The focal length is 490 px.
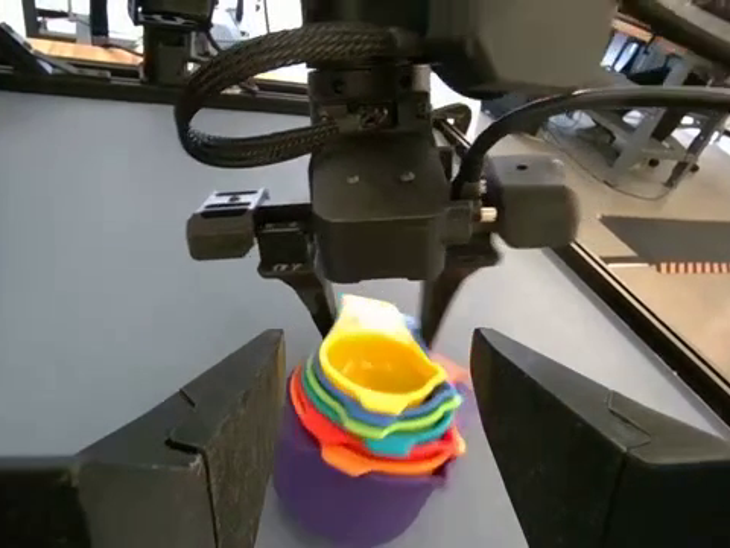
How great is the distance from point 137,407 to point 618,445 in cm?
25.8

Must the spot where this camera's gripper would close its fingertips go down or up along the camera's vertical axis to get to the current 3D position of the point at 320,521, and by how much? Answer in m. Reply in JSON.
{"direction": "down", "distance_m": 0.094}

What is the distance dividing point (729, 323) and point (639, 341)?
2095mm

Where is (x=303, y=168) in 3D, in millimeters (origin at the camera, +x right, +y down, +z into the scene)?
(-66, -112, 528)

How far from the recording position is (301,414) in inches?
8.04

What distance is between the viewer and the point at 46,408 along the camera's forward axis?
0.250m

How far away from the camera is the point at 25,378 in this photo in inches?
10.22

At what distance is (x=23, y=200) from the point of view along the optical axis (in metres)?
0.376

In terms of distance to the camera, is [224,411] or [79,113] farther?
[79,113]

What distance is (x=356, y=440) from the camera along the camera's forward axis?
7.66 inches

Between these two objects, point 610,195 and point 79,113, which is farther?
point 610,195

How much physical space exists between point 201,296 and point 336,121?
19.5 centimetres

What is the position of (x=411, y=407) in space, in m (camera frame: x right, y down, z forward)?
(0.018, 0.052, 0.199)

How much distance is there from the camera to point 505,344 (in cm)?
9.7

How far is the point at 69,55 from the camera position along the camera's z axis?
57.5 cm

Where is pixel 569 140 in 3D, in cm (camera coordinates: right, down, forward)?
(136.3, -88.9, 339.8)

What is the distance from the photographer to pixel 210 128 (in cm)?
55.0

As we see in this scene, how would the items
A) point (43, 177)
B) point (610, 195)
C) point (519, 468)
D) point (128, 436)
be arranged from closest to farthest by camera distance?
1. point (128, 436)
2. point (519, 468)
3. point (43, 177)
4. point (610, 195)

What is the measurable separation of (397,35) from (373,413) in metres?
0.133

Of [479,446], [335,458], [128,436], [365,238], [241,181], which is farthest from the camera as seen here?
[241,181]

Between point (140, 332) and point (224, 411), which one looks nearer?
point (224, 411)

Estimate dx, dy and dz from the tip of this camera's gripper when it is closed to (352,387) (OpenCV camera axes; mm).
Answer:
(-11, 25, 84)

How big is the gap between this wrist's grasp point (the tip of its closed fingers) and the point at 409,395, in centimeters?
9.7

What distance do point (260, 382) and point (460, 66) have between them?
11.1 cm

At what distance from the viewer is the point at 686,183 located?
334.4 cm

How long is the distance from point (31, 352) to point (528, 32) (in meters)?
0.291

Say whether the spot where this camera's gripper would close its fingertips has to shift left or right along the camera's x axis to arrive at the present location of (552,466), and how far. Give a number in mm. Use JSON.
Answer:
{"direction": "right", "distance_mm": 23}
